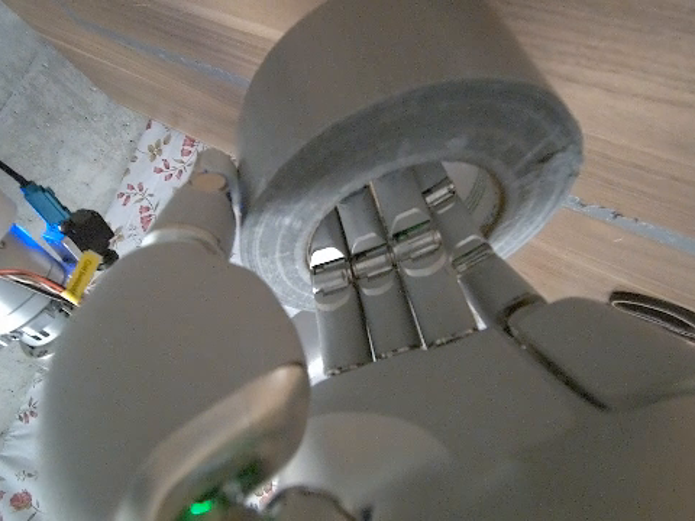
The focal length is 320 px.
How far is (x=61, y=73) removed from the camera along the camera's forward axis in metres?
0.633

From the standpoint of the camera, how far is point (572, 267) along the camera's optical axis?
37.1 cm

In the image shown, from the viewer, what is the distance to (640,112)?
0.622 feet

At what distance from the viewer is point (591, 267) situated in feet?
1.154

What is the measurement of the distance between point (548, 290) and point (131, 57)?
26.46 inches

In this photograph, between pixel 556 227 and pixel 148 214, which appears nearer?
pixel 556 227

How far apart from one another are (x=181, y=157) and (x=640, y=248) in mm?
809

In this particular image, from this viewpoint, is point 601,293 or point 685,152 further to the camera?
point 601,293

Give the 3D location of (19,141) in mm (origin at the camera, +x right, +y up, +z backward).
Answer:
(-661, 221, -610)

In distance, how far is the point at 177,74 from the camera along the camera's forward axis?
43.6cm

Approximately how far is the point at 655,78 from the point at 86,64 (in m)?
0.829

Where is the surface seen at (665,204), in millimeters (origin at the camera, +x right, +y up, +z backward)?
(216, 35, -237)

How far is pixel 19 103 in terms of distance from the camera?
1.941 feet

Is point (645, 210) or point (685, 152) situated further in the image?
point (645, 210)

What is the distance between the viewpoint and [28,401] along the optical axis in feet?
2.123

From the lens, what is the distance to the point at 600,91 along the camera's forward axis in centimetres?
19.0

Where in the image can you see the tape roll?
(404, 130)

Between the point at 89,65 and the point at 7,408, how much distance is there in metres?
0.803
